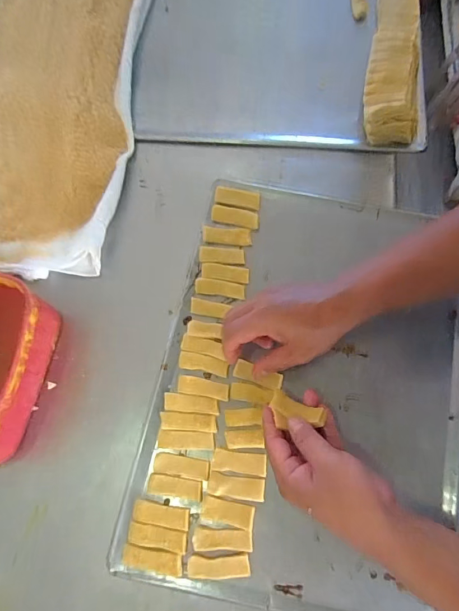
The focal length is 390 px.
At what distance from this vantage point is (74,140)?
1.692ft

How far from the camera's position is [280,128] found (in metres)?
0.533

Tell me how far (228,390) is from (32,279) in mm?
267

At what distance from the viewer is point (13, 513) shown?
1.345ft

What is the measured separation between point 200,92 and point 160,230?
215 mm

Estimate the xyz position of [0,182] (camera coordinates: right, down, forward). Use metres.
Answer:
(-0.276, -0.150, 0.531)

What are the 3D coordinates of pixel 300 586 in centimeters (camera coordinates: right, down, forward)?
(7.2, 27.1, 34.9)

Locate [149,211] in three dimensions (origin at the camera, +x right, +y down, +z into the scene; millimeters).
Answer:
(-93, -116, 515)

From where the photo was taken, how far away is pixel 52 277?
1.592 feet

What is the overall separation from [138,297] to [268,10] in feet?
1.581

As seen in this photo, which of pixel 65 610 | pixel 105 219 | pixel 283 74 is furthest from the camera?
pixel 283 74

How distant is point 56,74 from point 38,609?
619mm

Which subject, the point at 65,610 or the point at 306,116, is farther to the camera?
the point at 306,116

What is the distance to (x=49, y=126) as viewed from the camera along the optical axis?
524mm

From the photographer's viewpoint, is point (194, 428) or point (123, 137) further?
point (123, 137)

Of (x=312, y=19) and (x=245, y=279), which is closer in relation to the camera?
(x=245, y=279)

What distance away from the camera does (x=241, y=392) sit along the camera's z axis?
0.415 metres

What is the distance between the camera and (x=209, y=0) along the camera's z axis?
24.84 inches

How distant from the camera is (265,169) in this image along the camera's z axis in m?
0.512

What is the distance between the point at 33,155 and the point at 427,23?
1.699 m

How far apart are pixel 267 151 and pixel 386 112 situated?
0.512ft

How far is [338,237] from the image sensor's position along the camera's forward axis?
1.523 feet

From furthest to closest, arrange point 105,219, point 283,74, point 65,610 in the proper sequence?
point 283,74 > point 105,219 > point 65,610
